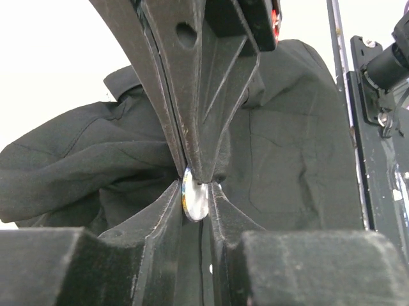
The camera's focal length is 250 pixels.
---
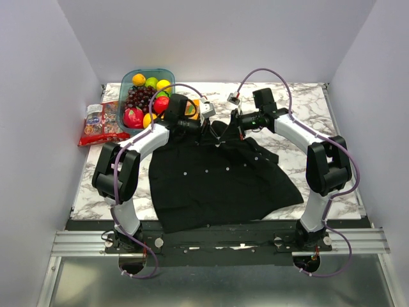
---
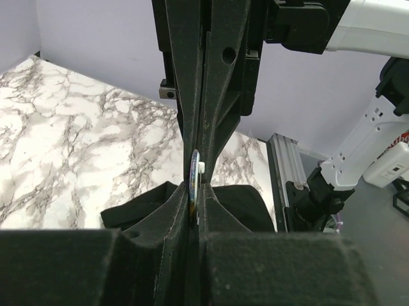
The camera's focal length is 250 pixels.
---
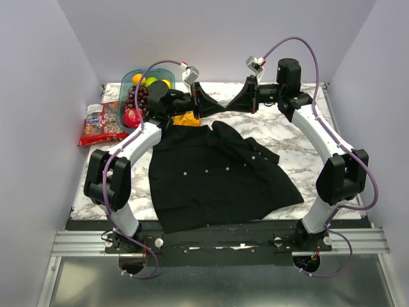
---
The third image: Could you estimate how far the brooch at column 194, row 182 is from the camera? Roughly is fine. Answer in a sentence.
From where the picture was taken, the brooch at column 194, row 182 is about 14 cm away.

